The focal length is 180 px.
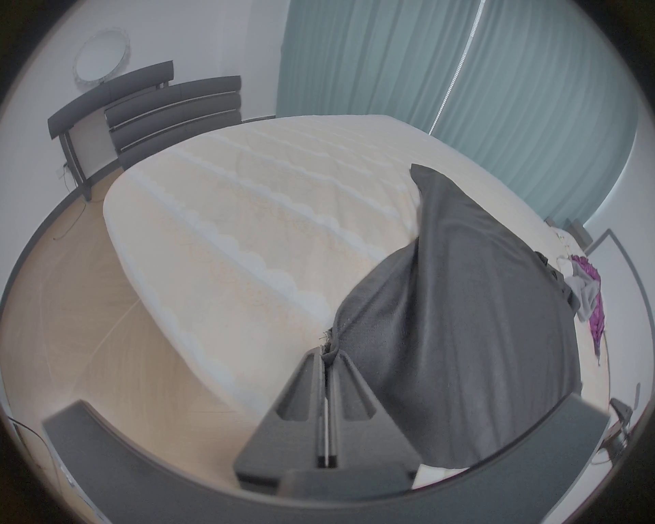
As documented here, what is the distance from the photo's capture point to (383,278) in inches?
5.18

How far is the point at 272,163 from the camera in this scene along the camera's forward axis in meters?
0.227

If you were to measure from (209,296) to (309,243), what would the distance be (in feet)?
0.294

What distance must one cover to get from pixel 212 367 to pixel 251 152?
0.285m

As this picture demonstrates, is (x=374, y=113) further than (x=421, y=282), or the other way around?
(x=374, y=113)

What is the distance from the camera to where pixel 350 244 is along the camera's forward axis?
0.527 ft

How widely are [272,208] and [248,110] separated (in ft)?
6.916

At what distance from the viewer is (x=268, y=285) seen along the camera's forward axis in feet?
0.404

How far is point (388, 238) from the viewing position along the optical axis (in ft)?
0.577

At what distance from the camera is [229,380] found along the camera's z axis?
90 mm

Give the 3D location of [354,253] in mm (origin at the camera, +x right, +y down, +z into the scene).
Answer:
(24, -7, 156)

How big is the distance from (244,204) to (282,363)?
14.9 centimetres

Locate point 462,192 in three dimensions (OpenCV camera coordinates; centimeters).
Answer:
(28.0, -14.3, 29.5)

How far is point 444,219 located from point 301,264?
0.202 m

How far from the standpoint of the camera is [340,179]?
0.230 meters

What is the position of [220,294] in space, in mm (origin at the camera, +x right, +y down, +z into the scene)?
(-76, 23, 113)

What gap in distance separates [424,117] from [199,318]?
1.736 m

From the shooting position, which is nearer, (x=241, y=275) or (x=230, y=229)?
(x=241, y=275)

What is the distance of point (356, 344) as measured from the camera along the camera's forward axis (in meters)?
0.106

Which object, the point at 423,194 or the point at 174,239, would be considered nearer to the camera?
the point at 174,239

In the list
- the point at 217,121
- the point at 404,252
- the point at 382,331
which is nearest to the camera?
the point at 382,331

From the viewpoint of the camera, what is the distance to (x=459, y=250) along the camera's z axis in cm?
17.9

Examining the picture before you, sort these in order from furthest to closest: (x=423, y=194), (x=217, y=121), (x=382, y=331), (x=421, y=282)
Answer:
(x=217, y=121), (x=423, y=194), (x=421, y=282), (x=382, y=331)
